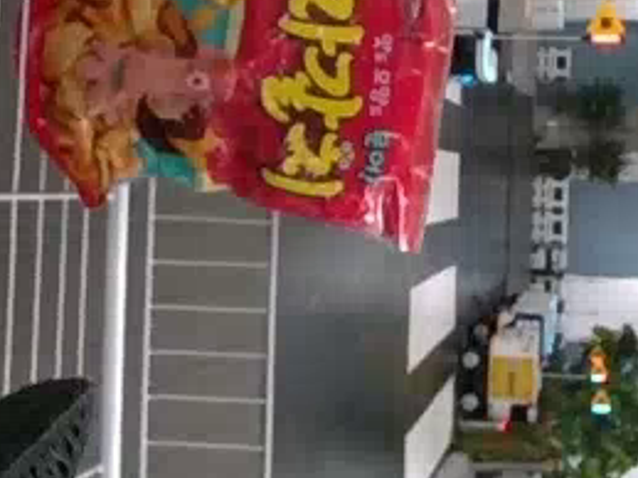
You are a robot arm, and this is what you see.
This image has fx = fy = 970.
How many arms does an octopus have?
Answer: Eight
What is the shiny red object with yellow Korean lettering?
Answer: It is a packaged bag of snacks.
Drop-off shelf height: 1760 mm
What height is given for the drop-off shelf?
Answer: 1760 mm
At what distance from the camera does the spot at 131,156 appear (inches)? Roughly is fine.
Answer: Roughly 20 inches from the viewpoint.
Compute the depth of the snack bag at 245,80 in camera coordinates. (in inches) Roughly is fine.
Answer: Its depth is about 19 inches.
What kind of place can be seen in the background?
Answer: A street with a crosswalk
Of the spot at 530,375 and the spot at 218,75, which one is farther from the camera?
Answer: The spot at 530,375, I'd say.
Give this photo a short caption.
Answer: Red snack bag held up by a street
